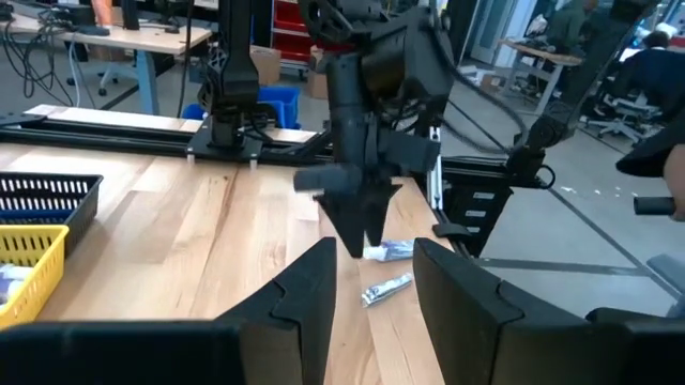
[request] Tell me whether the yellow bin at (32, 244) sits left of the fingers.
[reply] Yes
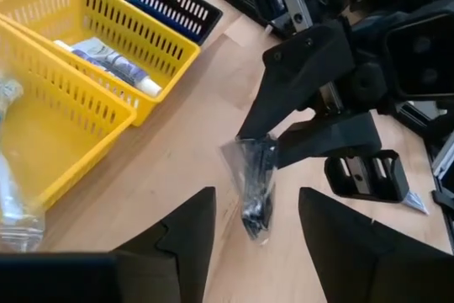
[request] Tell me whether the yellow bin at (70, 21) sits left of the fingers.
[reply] Yes
